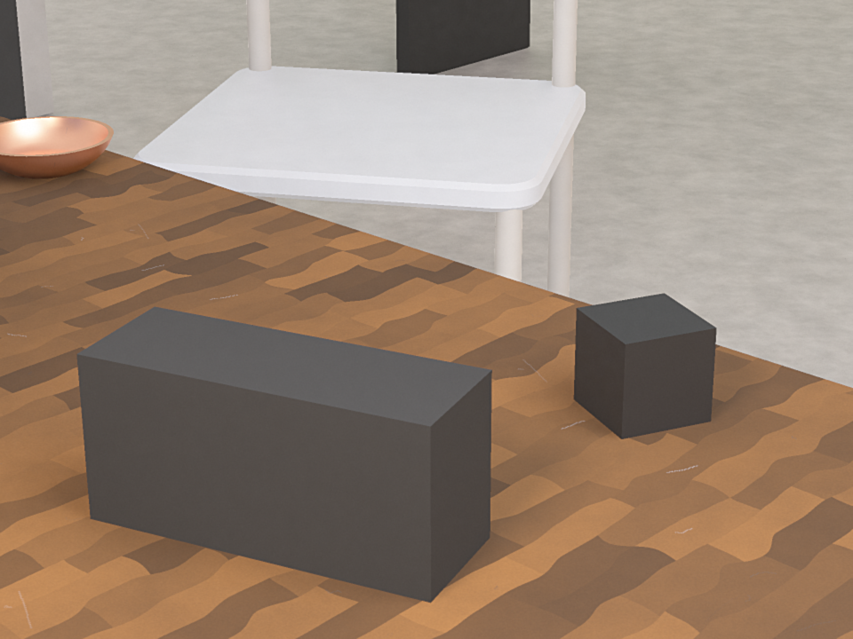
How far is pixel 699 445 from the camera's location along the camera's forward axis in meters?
0.70

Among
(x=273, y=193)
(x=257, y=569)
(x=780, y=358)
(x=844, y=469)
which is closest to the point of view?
(x=257, y=569)

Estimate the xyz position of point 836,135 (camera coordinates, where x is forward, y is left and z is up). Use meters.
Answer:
(3.600, -0.804, 0.361)

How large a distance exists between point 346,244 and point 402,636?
1.189 feet

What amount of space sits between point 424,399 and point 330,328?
8.88 inches

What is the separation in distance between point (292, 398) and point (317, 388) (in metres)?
0.01

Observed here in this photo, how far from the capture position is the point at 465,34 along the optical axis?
407.5cm

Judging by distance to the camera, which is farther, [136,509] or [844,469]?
[844,469]

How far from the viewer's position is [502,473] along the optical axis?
68.2 cm

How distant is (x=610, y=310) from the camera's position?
0.72m

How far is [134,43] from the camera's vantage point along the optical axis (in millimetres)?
4305

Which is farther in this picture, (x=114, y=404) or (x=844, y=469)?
(x=844, y=469)

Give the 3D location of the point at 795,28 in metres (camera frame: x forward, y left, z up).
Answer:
(4.423, -0.889, 0.701)

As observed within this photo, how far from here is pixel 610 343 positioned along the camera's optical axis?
0.70 m

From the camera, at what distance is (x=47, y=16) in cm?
457.1

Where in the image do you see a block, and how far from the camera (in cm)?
(290, 449), 60.0 cm

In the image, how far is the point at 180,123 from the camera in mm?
2058

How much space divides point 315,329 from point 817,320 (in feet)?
6.59
